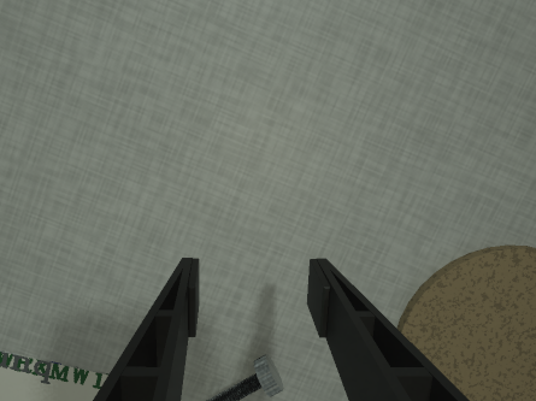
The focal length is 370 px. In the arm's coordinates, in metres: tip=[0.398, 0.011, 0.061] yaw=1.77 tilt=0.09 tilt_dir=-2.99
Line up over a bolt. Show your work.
Bolt: at (248, 385)
Spot straight below the gripper: (245, 236)
Gap right in the image ≈ 0.002 m
Gap up in the image ≈ -0.061 m
Image right, in the arm's axes = (cos(yaw), sin(yaw)) = (cos(1.77), sin(1.77)) = (-0.198, 0.980)
Image up, in the arm's axes = (-sin(yaw), cos(yaw)) = (-0.980, -0.198)
Move = gap right · image right + gap up · image up = 0.002 · (-0.198, 0.980) + (-0.061) · (-0.980, -0.198) = (0.059, 0.014) m
Target = tip + move = (0.398, 0.011) + (0.059, 0.014) = (0.457, 0.025) m
Distance to move = √(0.059² + 0.014²) = 0.061 m
Lined up before the move (within 0.02 m)? 0.061 ≥ 0.02, so no
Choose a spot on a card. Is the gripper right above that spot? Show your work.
Card: at (15, 399)
Spot straight below the gripper: (245, 236)
Gap right in the image ≈ -0.099 m
Gap up in the image ≈ -0.074 m
Image right, in the arm's axes = (cos(yaw), sin(yaw)) = (cos(1.77), sin(1.77)) = (-0.198, 0.980)
Image up, in the arm's axes = (-sin(yaw), cos(yaw)) = (-0.980, -0.198)
Move = gap right · image right + gap up · image up = -0.099 · (-0.198, 0.980) + (-0.074) · (-0.980, -0.198) = (0.092, -0.082) m
Target = tip + move = (0.398, 0.011) + (0.092, -0.082) = (0.490, -0.071) m
Distance to move = √(0.092² + (-0.082)²) = 0.123 m
Lined up (within 0.02 m)? 0.123 ≥ 0.02, so no
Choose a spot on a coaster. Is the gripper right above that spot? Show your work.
Coaster: at (517, 337)
Spot straight below the gripper: (245, 236)
Gap right in the image ≈ 0.116 m
Gap up in the image ≈ -0.043 m
Image right, in the arm's axes = (cos(yaw), sin(yaw)) = (cos(1.77), sin(1.77)) = (-0.198, 0.980)
Image up, in the arm's axes = (-sin(yaw), cos(yaw)) = (-0.980, -0.198)
Move = gap right · image right + gap up · image up = 0.116 · (-0.198, 0.980) + (-0.043) · (-0.980, -0.198) = (0.019, 0.122) m
Target = tip + move = (0.398, 0.011) + (0.019, 0.122) = (0.417, 0.133) m
Distance to move = √(0.019² + 0.122²) = 0.123 m
Lined up (within 0.02 m)? 0.123 ≥ 0.02, so no
